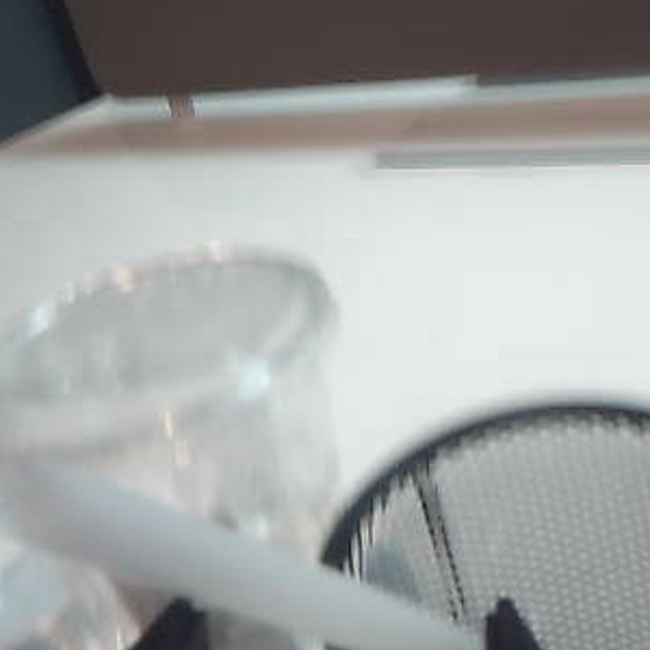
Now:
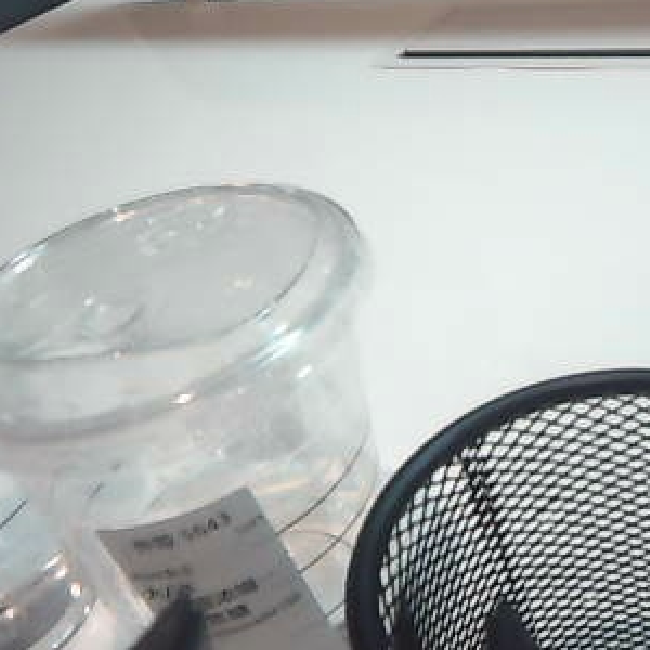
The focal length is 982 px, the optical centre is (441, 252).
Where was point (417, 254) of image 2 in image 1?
[388, 339]
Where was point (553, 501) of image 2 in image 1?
[497, 520]
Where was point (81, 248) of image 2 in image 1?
[83, 313]
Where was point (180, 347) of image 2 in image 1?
[172, 387]
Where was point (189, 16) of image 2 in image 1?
[176, 132]
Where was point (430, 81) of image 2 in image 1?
[401, 184]
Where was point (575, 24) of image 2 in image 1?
[536, 131]
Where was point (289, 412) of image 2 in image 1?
[266, 445]
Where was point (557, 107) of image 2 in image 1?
[520, 204]
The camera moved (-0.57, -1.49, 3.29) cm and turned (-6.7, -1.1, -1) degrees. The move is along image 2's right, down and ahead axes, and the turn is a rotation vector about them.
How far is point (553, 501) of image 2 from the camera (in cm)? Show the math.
In image 1: (497, 520)
Lens distortion: small
With the camera's turn undone = (497, 520) rotated by (6.7, 1.1, 1) degrees = (511, 401)
Shift in y = 401 - 501 = -100 px
Pixels from centre = 401 - 252 = 149 px
Depth = (focal length * move down - pixels from centre * move ahead) / shift = (982 * (-1.49) - 149 * 3.29) / (-100) = (-1463.18 - 490.21) / (-100) = -1953.39 / (-100) = 19.5 cm
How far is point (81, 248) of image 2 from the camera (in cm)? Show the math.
In image 1: (83, 313)
Lens distortion: small
With the camera's turn undone = (83, 313) rotated by (6.7, 1.1, 1) degrees = (104, 192)
Shift in y = 192 - 248 = -56 px
Pixels from centre = 192 - 252 = -60 px
Depth = (focal length * move down - pixels from centre * move ahead) / shift = (982 * (-1.49) - (-60) * 3.29) / (-56) = (-1463.18 - (-197.4)) / (-56) = -1265.78 / (-56) = 22.6 cm
